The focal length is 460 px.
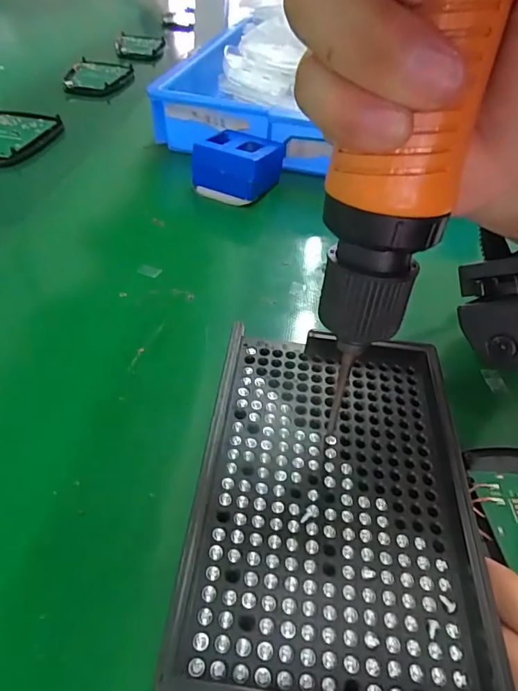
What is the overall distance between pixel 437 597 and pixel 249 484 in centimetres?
6.7

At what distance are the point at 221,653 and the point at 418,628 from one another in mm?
57

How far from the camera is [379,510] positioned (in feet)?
0.516

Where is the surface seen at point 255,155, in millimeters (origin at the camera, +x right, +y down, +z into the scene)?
(-3, -129, 311)

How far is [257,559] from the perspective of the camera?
0.469ft

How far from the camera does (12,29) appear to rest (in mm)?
749

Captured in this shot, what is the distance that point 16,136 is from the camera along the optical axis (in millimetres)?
378

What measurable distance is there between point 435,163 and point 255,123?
0.881 feet

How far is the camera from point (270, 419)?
0.594 feet

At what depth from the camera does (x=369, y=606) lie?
136 mm

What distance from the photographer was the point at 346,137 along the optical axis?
104mm

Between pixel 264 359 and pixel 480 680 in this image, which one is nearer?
pixel 480 680

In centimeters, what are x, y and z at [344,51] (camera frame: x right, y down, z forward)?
(1.8, -6.1, 9.6)

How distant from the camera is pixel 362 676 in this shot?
0.123m

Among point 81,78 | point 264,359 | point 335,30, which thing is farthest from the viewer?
point 81,78

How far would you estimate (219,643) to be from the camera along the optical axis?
12.6cm

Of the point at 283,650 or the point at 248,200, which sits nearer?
the point at 283,650

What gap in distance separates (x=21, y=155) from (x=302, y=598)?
1.220 ft

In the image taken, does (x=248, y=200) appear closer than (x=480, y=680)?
No

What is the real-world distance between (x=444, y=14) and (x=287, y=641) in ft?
0.513

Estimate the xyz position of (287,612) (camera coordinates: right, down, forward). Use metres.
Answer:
(0.008, 0.078, 0.133)

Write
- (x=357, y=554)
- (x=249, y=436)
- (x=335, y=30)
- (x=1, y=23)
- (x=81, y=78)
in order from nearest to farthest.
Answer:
1. (x=335, y=30)
2. (x=357, y=554)
3. (x=249, y=436)
4. (x=81, y=78)
5. (x=1, y=23)
